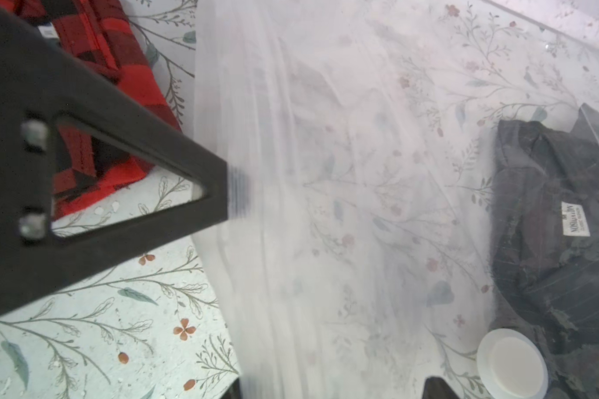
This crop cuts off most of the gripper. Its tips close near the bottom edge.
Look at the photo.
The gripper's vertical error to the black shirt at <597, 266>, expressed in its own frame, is 6.1 centimeters down.
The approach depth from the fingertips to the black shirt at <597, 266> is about 16.5 centimeters.
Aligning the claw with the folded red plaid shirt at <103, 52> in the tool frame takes 19.7 centimeters to the left and 10.1 centimeters up.
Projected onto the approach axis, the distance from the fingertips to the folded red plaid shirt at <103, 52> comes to 21.4 centimeters.
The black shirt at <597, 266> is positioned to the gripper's right.
